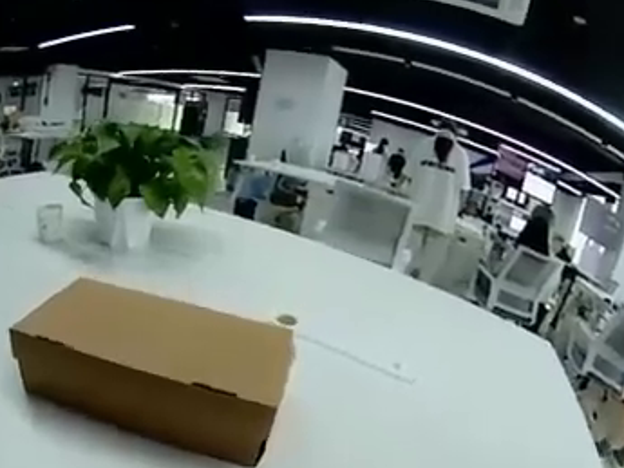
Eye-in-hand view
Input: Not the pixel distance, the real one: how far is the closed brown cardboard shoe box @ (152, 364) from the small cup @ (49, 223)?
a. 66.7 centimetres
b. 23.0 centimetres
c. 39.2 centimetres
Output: a
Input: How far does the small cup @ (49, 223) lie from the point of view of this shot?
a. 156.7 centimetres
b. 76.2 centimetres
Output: b
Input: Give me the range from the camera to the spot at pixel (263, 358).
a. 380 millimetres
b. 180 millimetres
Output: a
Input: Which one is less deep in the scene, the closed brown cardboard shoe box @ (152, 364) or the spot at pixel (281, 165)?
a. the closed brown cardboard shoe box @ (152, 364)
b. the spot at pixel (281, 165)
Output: a
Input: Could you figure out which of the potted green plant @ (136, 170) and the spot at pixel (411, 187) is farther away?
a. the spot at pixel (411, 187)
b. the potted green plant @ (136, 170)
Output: a
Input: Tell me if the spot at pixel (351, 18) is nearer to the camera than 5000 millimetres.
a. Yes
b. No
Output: a
